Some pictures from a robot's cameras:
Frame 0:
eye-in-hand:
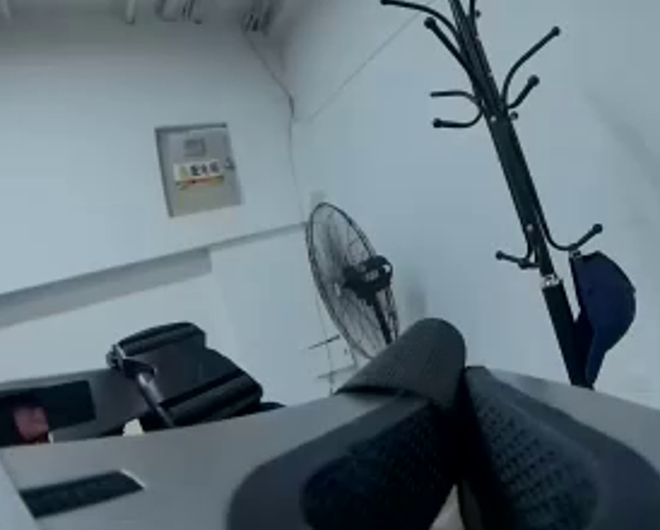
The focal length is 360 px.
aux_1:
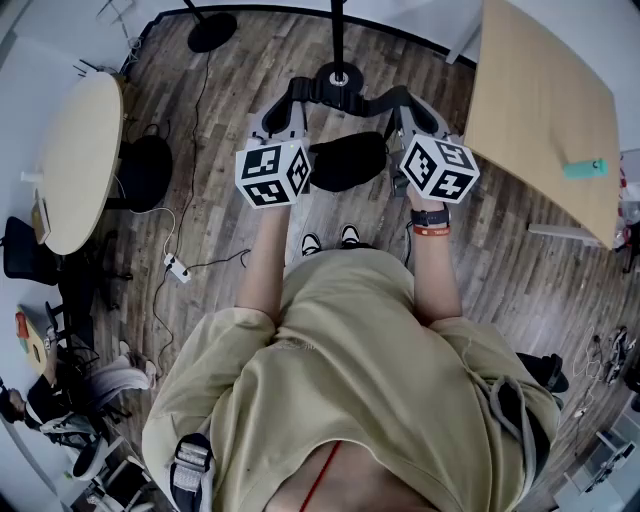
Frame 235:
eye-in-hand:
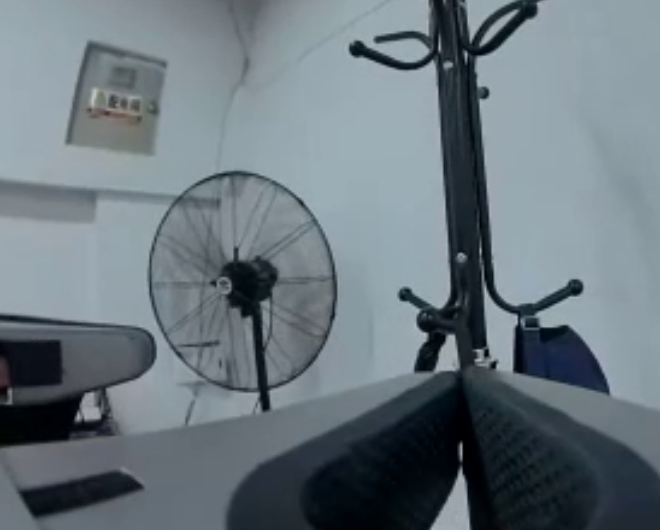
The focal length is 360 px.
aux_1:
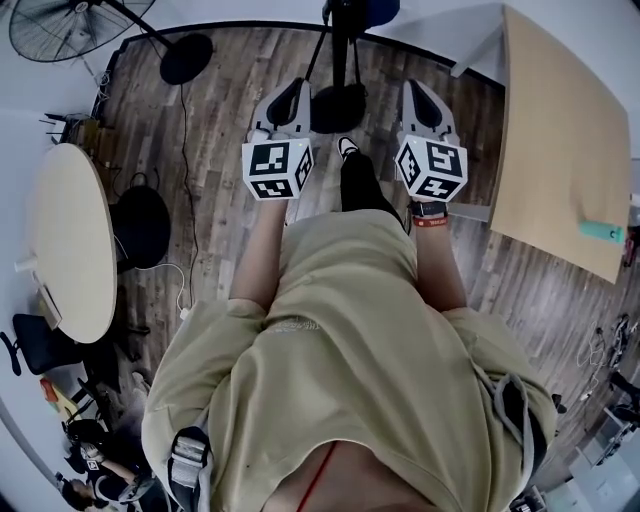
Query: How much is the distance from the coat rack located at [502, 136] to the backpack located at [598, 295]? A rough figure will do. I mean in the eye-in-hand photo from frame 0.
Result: The real-world distance between the coat rack located at [502, 136] and the backpack located at [598, 295] is approximately 0.4 meters.
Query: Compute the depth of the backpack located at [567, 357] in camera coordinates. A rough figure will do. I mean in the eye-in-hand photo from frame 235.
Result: From the lens, the backpack located at [567, 357] is about 0.4 meters away.
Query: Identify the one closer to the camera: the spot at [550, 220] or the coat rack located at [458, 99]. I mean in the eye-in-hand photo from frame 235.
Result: Of the two, the spot at [550, 220] and the coat rack located at [458, 99], the one nearest the camera is the coat rack located at [458, 99].
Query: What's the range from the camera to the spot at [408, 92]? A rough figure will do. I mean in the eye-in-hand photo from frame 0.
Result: The spot at [408, 92] lies at roughly 1.7 meters from the camera.
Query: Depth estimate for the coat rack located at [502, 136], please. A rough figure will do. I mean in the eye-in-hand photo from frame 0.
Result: The depth of the coat rack located at [502, 136] is 0.7 meters.
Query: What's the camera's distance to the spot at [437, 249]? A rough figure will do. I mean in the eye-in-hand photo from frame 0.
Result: The depth of the spot at [437, 249] is 1.8 meters.
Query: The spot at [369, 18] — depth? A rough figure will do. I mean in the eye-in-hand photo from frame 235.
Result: The depth of the spot at [369, 18] is 1.4 meters.
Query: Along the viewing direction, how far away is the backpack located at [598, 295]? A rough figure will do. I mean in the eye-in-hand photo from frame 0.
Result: The z-distance from the camera to the backpack located at [598, 295] is 0.6 meters.
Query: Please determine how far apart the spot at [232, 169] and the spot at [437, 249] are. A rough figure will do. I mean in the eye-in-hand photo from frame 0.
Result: The actual distance between the spot at [232, 169] and the spot at [437, 249] is close to 1.5 meters.
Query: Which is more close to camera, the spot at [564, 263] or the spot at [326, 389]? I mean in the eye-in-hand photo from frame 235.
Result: Between the spot at [564, 263] and the spot at [326, 389], the lens is nearest to the spot at [564, 263].
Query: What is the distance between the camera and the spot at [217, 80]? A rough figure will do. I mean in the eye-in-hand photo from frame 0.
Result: The camera is separated from the spot at [217, 80] by 2.5 meters.
